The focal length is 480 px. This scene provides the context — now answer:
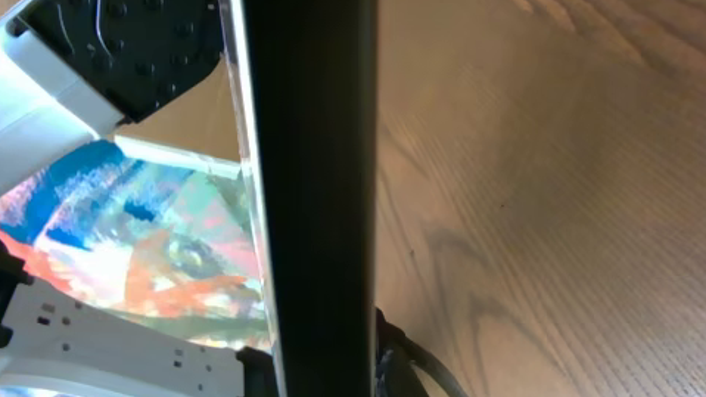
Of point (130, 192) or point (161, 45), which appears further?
point (130, 192)

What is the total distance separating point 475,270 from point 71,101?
321 mm

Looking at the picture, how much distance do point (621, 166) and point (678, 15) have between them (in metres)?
0.095

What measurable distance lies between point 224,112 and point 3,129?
715 mm

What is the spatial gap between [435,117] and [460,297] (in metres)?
0.203

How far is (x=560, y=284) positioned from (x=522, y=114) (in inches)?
5.79

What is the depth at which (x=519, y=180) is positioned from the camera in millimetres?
381

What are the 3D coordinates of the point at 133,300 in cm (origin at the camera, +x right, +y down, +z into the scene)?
(-50.1, 23.3, 108.4)

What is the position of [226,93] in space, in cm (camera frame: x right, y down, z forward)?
(-22.9, -18.9, 87.0)

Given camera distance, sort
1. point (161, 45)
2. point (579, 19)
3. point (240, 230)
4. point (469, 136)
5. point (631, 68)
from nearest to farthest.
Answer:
1. point (161, 45)
2. point (631, 68)
3. point (579, 19)
4. point (469, 136)
5. point (240, 230)

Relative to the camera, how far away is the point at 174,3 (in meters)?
0.172

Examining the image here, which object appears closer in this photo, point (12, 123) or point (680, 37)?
point (12, 123)

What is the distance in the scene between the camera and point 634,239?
28.2cm

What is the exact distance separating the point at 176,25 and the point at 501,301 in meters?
0.301

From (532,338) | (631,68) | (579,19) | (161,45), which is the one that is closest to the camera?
(161,45)

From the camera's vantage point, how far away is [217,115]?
888 mm

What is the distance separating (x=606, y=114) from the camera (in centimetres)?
32.1

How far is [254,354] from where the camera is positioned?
0.440m

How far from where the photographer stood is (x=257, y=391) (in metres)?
0.414

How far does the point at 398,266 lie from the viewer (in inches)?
20.46

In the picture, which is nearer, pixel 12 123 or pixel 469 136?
pixel 12 123

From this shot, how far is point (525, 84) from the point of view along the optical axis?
400 mm

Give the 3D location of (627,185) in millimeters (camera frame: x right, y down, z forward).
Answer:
(170, -8, 295)
